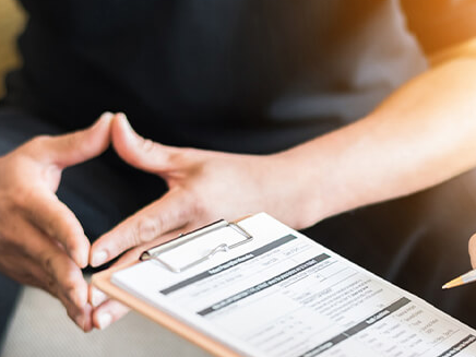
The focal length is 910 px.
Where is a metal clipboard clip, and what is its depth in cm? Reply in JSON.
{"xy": [198, 246], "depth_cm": 50.8}
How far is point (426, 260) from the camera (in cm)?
63.1
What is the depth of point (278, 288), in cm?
49.6
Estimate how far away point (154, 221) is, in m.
0.571
